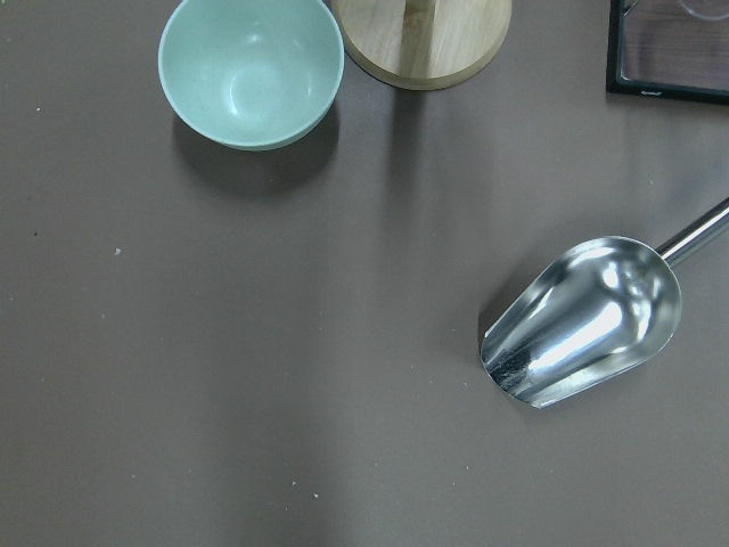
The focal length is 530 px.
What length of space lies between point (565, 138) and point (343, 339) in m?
0.247

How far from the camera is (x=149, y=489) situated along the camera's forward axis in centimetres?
40.3

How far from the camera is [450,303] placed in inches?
16.56

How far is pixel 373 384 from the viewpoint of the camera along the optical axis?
0.413 m

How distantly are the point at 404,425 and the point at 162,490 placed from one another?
0.192 meters

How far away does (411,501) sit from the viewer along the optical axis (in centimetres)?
40.4

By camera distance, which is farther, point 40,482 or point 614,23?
point 614,23

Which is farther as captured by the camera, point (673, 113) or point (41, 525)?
point (673, 113)

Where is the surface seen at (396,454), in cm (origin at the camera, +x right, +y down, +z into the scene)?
(2.4, 14.1, 40.8)

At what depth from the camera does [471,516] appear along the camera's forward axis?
1.323 feet

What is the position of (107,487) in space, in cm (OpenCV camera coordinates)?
(-19.8, 16.5, 40.2)

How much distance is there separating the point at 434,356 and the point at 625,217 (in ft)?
0.636

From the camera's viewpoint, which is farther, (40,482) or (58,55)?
(58,55)

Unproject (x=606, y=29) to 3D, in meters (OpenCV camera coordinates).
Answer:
(0.205, -0.207, 0.448)

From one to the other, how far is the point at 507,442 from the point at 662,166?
259mm

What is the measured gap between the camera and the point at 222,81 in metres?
0.424

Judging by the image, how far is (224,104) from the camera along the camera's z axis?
16.65 inches

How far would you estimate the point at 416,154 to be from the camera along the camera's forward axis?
43.4 centimetres

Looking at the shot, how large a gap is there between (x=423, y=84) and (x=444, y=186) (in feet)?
0.282

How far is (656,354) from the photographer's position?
0.418 meters

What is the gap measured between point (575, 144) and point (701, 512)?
30.6cm
